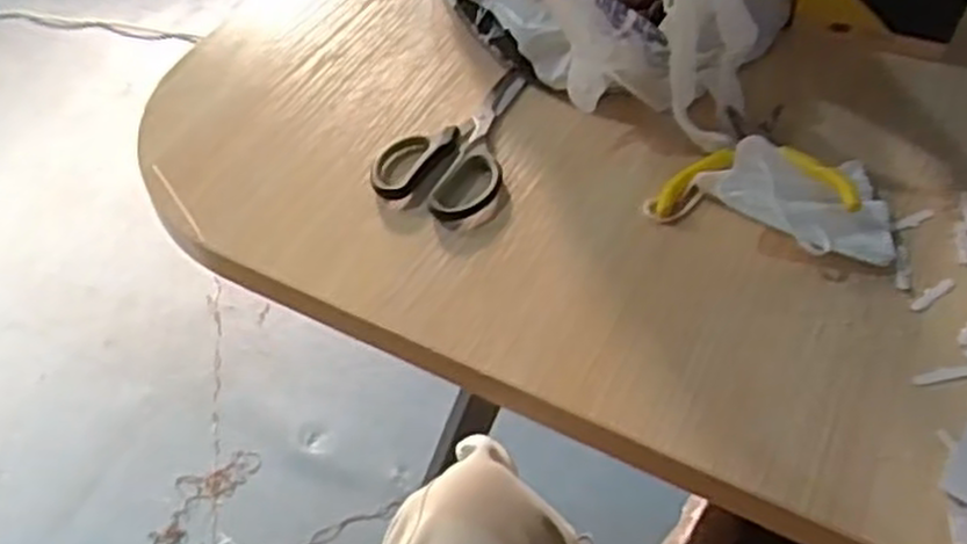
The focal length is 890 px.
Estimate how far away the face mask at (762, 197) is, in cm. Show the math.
Opposite edges: (651, 200), (897, 254)
Physical size ≈ 14.3 cm
Size in pixels = √((897 - 651)² + (254 - 200)²) = 252 px
Depth = focal length × physical size / size in pixels = 890 × 14.3 / 252 = 50.5 cm
